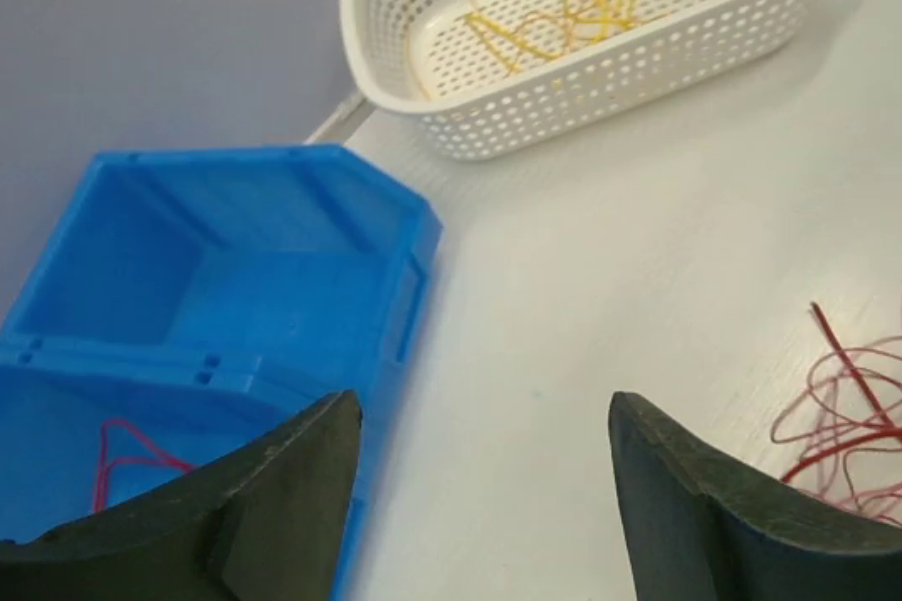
In the camera image, which side of the white perforated basket @ x=639, y=71 is the gripper on: left or right?
left
If the gripper's fingertips can go 30 cm, is the blue bin @ x=202, y=306 too far away to reach in a straight line?
yes
which way does the white perforated basket @ x=639, y=71 move in the image to get to the blue bin @ x=202, y=306, up or down?
down
Would 20 cm of travel straight ahead put the fingertips short of the white perforated basket @ x=639, y=71?
yes
